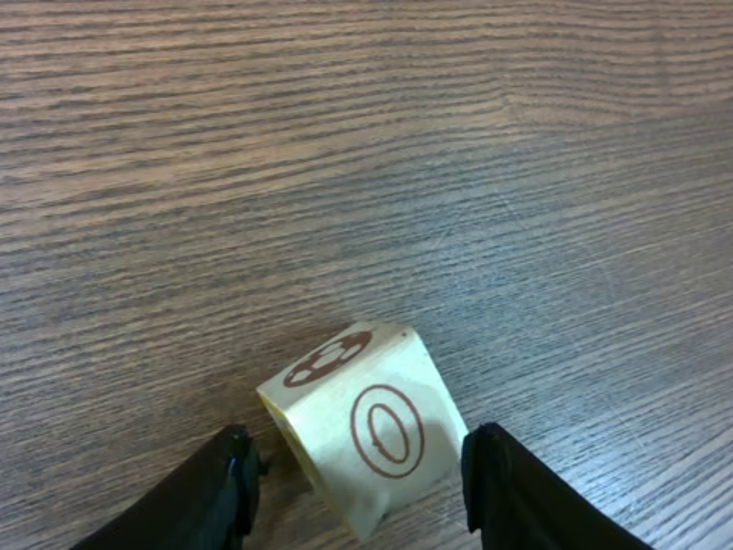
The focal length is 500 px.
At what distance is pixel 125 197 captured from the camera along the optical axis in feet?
0.348

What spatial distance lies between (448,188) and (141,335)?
0.086m

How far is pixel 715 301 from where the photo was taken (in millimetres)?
182

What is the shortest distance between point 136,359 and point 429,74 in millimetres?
105

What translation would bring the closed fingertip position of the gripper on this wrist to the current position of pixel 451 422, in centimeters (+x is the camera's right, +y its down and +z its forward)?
(1.7, -0.5, 0.2)

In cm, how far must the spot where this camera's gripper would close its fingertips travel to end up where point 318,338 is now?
3.4

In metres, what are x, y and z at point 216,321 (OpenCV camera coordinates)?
(-0.034, 0.011, 0.112)

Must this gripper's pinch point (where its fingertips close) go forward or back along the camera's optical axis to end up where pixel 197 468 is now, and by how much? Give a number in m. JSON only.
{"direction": "back", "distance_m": 0.022}

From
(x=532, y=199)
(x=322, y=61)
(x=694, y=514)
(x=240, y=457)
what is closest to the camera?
(x=240, y=457)

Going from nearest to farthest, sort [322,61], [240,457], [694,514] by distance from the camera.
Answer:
1. [240,457]
2. [322,61]
3. [694,514]

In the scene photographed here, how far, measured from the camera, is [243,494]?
8.9 centimetres

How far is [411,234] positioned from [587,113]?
3.10 inches

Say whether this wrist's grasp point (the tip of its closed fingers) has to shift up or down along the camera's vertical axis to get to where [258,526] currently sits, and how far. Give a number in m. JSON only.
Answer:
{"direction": "down", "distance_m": 0.024}

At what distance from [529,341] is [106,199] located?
0.117 meters

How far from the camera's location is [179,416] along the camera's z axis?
108 mm

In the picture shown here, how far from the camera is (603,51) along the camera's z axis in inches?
6.53

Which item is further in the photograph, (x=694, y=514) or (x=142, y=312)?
(x=694, y=514)

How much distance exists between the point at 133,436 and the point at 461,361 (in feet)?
0.272

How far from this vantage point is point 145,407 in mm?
105

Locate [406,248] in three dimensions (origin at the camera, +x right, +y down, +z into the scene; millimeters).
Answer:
(11, -7, 132)

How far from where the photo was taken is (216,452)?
0.258 feet

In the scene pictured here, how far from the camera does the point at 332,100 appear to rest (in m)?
0.126

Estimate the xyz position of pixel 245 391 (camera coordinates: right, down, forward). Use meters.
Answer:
(-0.028, 0.027, 0.113)

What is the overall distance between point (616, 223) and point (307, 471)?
0.127m

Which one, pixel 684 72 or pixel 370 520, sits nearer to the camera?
pixel 370 520

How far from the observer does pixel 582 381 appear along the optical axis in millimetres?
154

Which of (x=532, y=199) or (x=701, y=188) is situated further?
(x=701, y=188)
